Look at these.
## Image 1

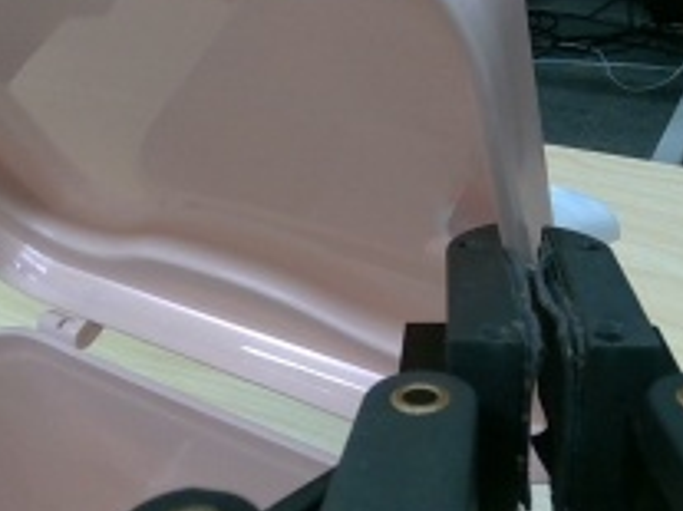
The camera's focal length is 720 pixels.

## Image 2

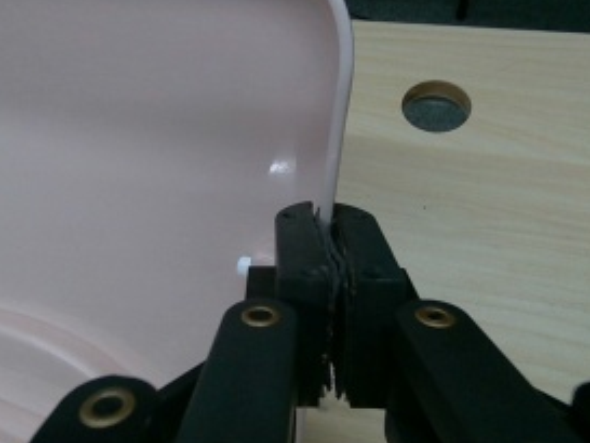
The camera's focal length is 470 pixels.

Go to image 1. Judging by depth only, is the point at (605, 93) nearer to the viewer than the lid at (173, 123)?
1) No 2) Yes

1

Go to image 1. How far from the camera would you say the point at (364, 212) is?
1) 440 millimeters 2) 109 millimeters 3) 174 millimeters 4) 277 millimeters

3

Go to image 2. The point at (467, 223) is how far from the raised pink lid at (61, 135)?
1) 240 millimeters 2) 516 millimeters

1

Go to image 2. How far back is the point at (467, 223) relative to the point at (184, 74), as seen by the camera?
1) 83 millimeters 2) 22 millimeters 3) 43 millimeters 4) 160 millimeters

4

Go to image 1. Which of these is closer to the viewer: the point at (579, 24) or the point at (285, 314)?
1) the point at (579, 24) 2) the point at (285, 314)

2

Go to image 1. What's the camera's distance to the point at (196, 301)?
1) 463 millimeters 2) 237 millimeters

2

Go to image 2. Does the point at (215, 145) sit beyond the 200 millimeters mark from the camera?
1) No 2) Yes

1

